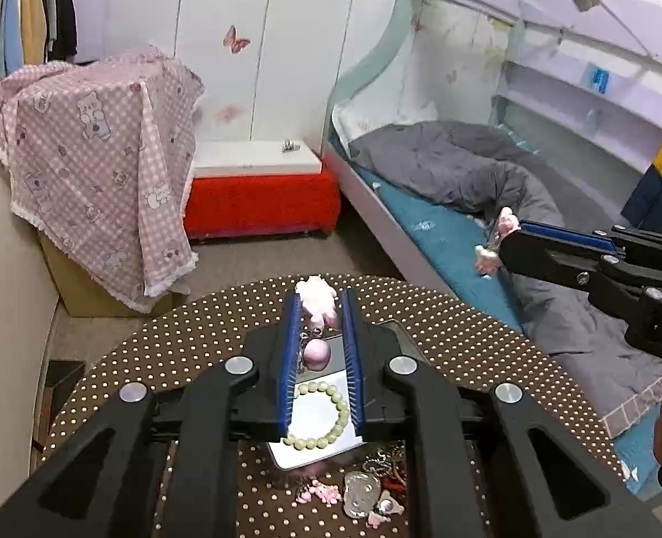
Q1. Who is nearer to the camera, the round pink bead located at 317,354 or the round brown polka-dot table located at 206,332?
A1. The round pink bead.

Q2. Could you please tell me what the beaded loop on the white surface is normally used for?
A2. It is normally worn around the wrist as jewellery.

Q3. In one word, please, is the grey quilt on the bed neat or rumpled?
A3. Rumpled

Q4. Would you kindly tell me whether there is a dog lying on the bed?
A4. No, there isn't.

